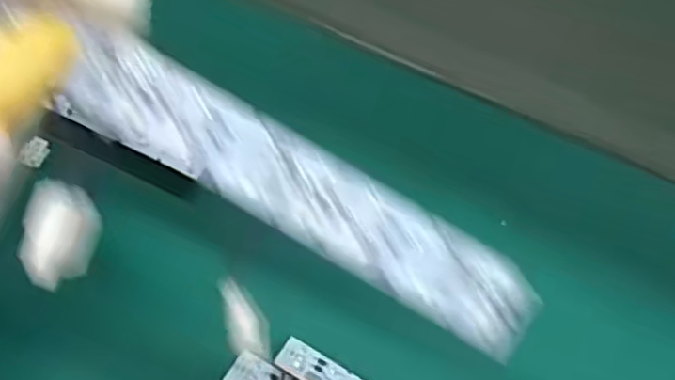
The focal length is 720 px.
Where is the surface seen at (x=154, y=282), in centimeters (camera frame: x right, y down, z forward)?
(-8.9, 4.5, 34.0)

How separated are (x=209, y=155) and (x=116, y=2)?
55 millimetres

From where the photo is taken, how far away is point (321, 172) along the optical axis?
0.228 meters

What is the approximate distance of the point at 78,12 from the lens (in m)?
0.212

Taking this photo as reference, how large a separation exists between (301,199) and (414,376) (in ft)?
2.654

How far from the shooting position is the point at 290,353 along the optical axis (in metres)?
0.305

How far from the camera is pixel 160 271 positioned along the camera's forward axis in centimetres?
34.0

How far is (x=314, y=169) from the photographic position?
8.94 inches

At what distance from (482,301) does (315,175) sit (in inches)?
2.65

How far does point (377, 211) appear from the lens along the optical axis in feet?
0.752

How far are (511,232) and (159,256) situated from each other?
71.1 centimetres

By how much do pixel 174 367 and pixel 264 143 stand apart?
0.537 ft

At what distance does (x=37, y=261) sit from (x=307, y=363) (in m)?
0.127

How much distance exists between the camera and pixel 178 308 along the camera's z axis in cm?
34.3

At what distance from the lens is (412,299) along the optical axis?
227mm

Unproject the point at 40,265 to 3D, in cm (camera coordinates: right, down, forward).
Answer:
(-9.4, 2.4, 22.2)

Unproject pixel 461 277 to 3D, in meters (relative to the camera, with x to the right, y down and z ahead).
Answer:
(0.039, 0.028, 0.235)

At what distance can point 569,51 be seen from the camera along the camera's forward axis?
1.941 ft
